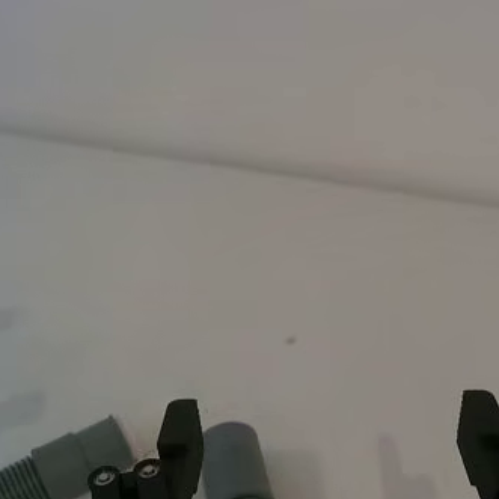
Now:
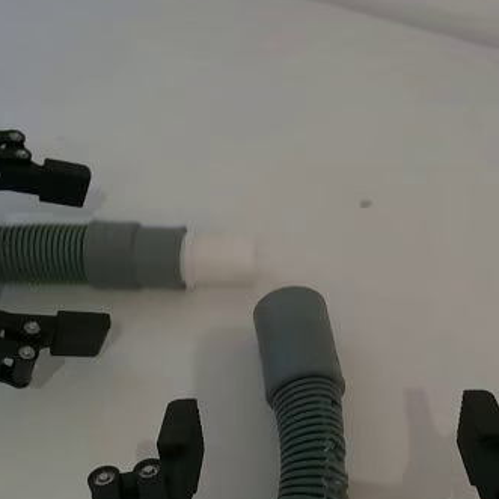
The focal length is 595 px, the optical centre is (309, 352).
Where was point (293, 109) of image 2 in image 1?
[214, 272]
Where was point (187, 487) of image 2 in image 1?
on the gripper
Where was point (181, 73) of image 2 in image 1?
[120, 250]
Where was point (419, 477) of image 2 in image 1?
out of view
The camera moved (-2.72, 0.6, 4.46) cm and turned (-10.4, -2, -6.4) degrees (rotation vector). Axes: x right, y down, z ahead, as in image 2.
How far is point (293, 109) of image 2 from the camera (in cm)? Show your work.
Match in image 1: (214, 272)
Lens distortion: small
Corrected for the turn = (214, 272) rotated by (10.4, 2, 6.4) degrees = (248, 149)
Shift in x = 248 - 293 = -45 px
Pixels from centre = 248 - 309 = -61 px
Depth = (focal length · move right - pixels from centre · move ahead) / shift = (595 · (-2.72) - (-61) · 4.46) / (-45) = (-1618.4 - (-272.06)) / (-45) = -1346.34 / (-45) = 29.9 cm
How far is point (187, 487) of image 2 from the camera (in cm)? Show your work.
Match in image 1: it moves with the camera, so can't triangulate
Depth by eye ≈ 15.1 cm
